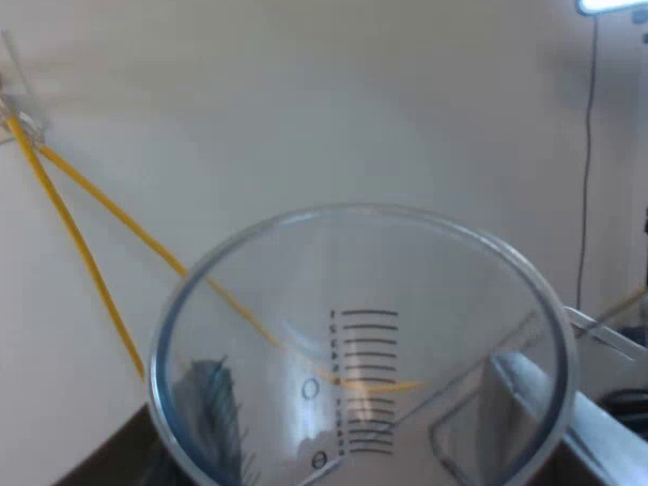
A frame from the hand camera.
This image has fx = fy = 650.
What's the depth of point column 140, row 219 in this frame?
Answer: ~936 millimetres
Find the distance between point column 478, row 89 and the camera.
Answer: ~1170 millimetres
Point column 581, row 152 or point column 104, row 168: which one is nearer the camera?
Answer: point column 104, row 168
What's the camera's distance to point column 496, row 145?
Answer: ~1213 millimetres
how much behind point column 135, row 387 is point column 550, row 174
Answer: ~295 millimetres
